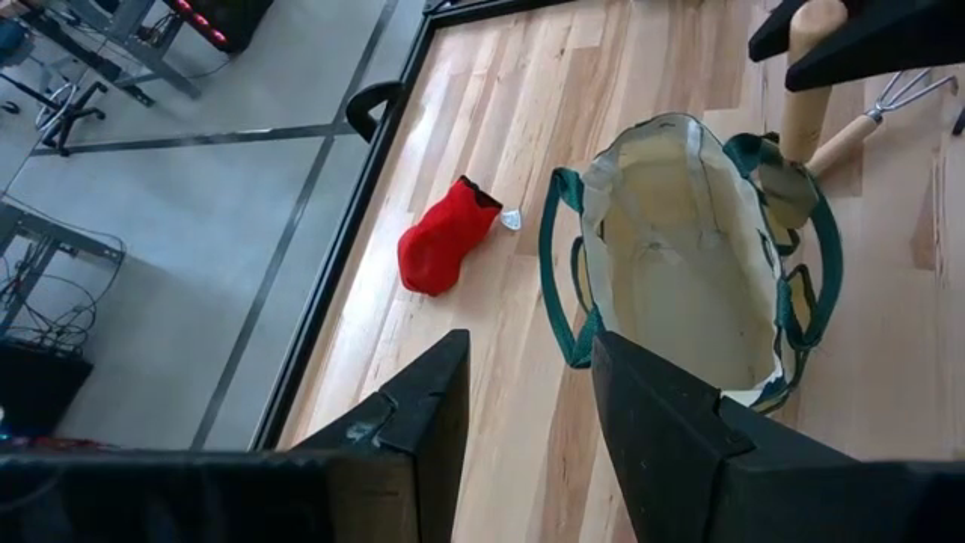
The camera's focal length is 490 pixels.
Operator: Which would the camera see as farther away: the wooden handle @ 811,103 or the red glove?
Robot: red glove
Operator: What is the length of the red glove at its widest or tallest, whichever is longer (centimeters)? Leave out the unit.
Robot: 12.6
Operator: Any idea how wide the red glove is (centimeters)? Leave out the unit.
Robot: 6.0
